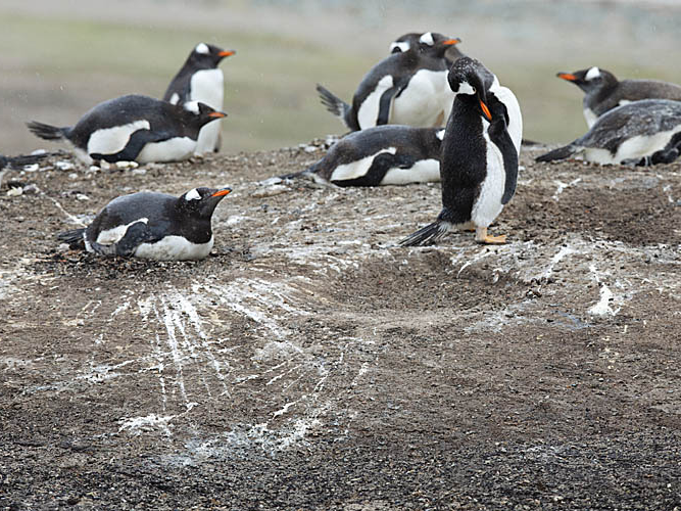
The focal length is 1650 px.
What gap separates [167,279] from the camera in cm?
828

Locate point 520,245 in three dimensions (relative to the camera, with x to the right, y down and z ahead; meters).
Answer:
(0.96, -0.05, 8.84)

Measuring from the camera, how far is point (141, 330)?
7.17 metres

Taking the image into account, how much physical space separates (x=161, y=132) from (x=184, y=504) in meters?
8.70

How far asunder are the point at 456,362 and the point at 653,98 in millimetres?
7903

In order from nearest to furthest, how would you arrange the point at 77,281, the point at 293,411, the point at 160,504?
the point at 160,504 < the point at 293,411 < the point at 77,281

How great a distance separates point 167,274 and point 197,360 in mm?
1777

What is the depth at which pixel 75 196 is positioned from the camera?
1190cm

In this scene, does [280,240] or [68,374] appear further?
[280,240]

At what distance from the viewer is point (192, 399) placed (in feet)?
20.0

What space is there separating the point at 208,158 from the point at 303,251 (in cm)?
574

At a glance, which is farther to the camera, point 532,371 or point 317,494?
point 532,371

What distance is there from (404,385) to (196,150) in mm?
8783

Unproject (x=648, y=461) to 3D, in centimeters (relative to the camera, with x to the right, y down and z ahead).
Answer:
(99, 66, 530)

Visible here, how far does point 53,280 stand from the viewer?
8.29m

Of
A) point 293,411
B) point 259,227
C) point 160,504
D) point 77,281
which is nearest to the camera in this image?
point 160,504

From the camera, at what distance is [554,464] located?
207 inches

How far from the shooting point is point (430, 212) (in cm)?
1017

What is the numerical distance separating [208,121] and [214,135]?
156 cm

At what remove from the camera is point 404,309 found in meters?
7.86

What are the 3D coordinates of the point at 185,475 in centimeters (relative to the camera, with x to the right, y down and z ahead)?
(-49, 69, 517)

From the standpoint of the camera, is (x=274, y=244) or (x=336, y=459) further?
(x=274, y=244)

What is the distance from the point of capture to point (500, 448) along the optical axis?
5453mm
